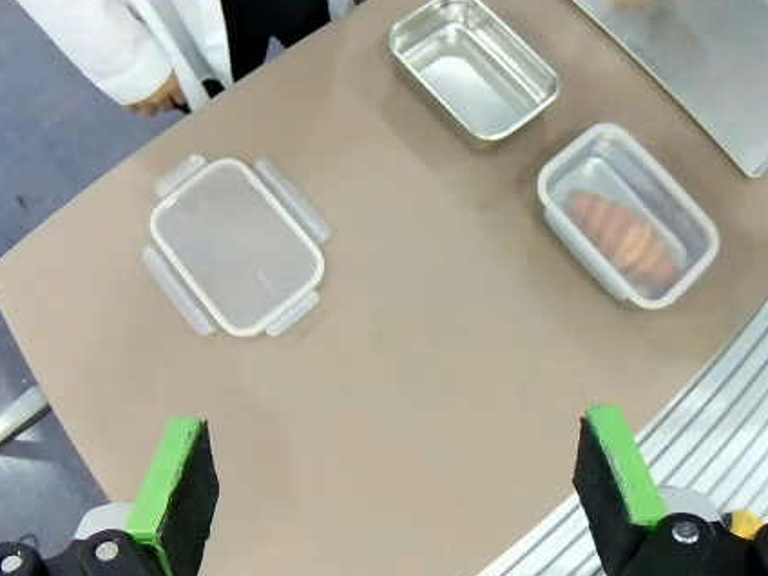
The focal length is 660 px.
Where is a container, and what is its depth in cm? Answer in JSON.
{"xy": [488, 82], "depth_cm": 76.0}
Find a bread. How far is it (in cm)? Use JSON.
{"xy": [624, 236], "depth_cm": 66.7}
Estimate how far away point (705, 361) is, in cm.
66.5
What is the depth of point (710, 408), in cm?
78.6
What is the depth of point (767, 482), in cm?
75.5
